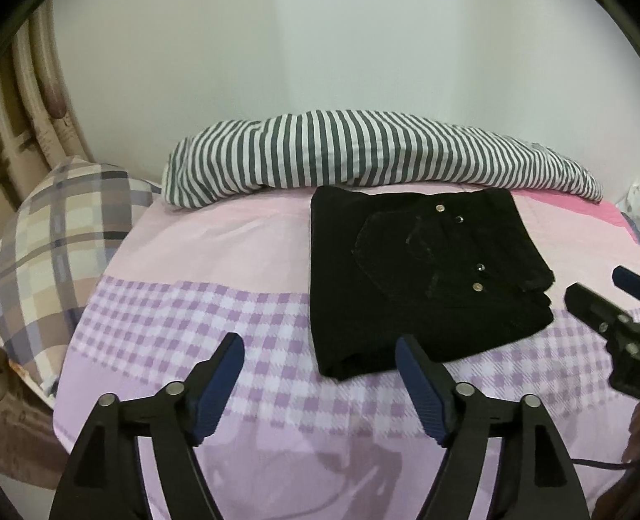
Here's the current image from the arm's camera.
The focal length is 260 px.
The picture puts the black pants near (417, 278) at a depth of 0.231 m.
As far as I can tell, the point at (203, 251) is 0.307 m from the camera.
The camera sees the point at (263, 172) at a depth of 0.340 m.
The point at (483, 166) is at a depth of 0.329 m.
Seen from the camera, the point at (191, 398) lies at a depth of 0.063 m.
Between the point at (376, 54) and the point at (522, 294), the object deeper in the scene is the point at (376, 54).
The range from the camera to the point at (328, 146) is 0.327 m.
